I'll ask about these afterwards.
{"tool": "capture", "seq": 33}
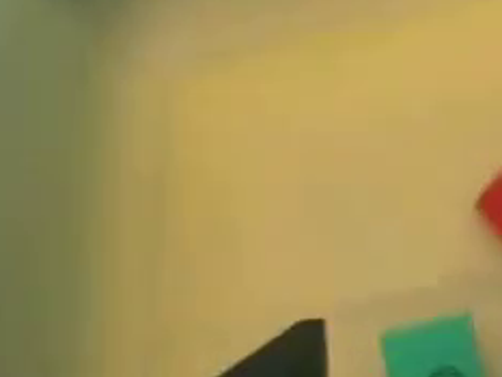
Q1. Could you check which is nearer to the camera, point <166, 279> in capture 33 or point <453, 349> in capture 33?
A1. Point <453, 349> in capture 33 is the nearer one.

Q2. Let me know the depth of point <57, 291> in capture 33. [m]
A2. I'd estimate 0.168 m.

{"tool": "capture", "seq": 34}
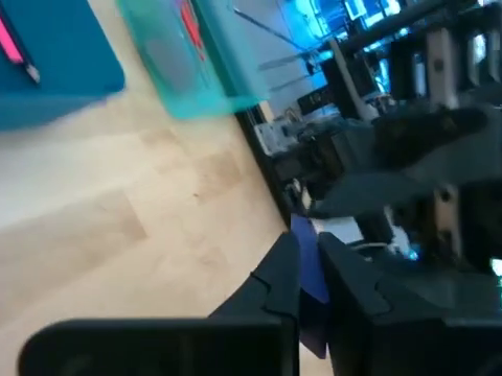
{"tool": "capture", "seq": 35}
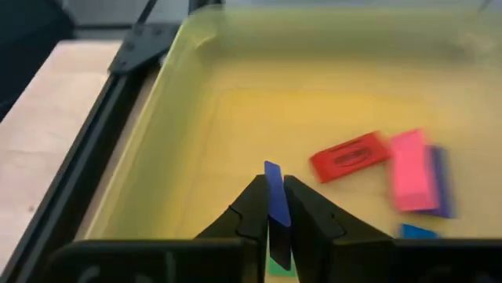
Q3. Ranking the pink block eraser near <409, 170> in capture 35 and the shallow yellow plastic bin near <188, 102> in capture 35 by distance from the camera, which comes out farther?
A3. The shallow yellow plastic bin lies farther out.

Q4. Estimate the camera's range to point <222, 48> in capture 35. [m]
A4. It's 0.209 m away.

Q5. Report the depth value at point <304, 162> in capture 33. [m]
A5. Approximately 0.172 m.

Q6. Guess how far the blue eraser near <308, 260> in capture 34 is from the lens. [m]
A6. It's roughly 0.089 m from the lens.

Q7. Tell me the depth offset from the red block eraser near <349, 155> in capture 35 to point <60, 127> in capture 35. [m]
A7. It's 0.051 m farther away.

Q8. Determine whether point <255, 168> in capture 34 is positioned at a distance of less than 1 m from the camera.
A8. yes

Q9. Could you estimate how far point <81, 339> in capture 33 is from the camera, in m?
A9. Point <81, 339> in capture 33 sits about 0.167 m away.

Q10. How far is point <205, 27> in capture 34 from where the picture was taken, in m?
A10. That's 0.528 m.

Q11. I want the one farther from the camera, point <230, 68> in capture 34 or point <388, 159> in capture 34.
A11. point <230, 68> in capture 34

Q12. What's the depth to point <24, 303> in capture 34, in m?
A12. The depth is 0.204 m.

